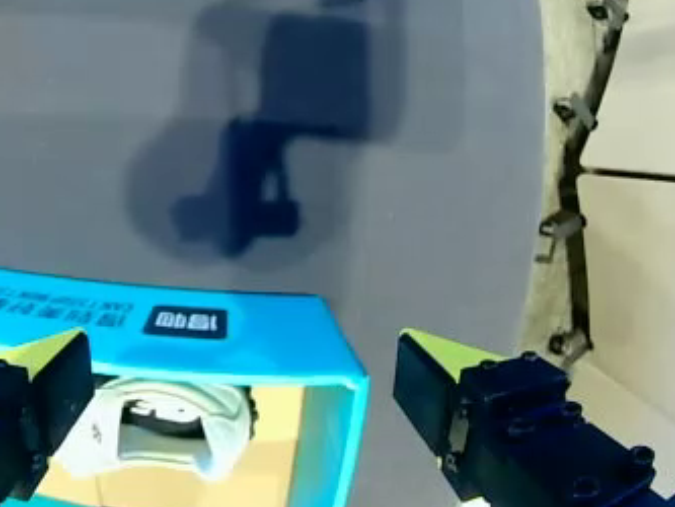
How far is the surface at (5, 71) from where the picture was taken?
Options: 18.8 in | 10.5 in
10.5 in
What depth does the camera see the surface at (209, 114) at?
Options: 3.2 in | 6.4 in | 25.0 in | 12.7 in
12.7 in
Give me the range from the camera to the surface at (467, 15).
Options: 25.5 in | 7.8 in | 14.1 in
14.1 in
How far from the camera would you say the surface at (252, 110) is?
Options: 6.0 in | 13.0 in | 28.0 in | 60.5 in
13.0 in
The surface at (5, 71) to the surface at (209, 114), how far?
Options: 3.7 in | 7.8 in
7.8 in
